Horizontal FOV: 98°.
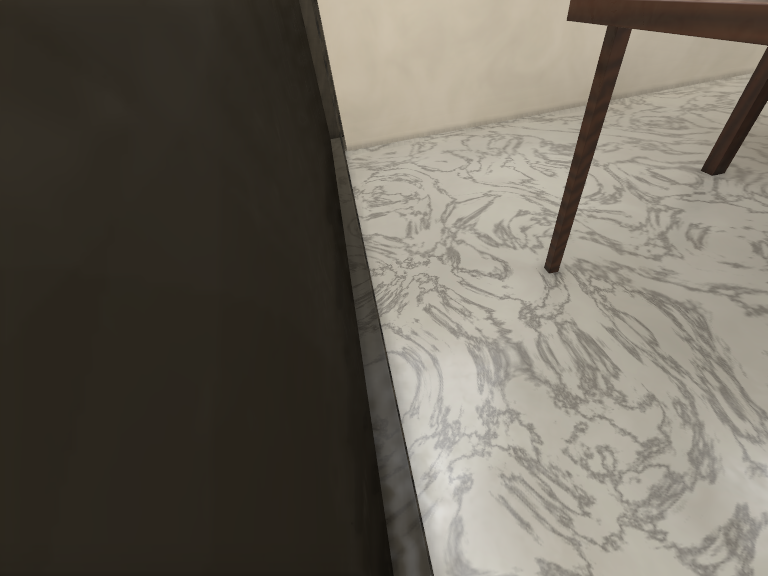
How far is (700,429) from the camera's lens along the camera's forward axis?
742mm

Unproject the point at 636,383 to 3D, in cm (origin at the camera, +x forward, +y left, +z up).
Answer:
(83.6, -63.5, -24.0)

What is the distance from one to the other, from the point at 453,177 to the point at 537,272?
0.82m

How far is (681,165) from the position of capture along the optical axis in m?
1.56

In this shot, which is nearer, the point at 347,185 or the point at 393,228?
the point at 393,228

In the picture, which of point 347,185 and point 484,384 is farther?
point 347,185

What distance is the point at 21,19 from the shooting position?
8.1cm

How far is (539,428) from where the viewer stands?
787mm

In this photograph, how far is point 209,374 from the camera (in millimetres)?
132

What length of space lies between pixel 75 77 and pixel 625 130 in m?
2.50

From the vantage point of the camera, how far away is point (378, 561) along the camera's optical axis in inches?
18.67

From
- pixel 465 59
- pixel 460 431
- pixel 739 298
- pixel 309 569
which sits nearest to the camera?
pixel 309 569

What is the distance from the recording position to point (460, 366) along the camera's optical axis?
93.5 cm

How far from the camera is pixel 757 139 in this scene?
1652 millimetres

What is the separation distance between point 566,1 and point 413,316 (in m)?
2.11

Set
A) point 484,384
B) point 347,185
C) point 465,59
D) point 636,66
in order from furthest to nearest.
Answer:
1. point 636,66
2. point 465,59
3. point 347,185
4. point 484,384

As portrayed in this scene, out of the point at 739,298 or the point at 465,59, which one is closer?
the point at 739,298

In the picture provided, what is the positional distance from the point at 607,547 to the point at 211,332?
0.83m

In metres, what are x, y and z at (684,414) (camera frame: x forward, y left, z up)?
(0.769, -0.695, -0.293)

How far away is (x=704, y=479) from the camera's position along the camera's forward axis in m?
0.68

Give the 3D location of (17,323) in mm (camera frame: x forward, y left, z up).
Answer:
(66, 72, -7)

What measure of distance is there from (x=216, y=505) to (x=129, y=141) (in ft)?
0.43

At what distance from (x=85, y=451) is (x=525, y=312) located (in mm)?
1098
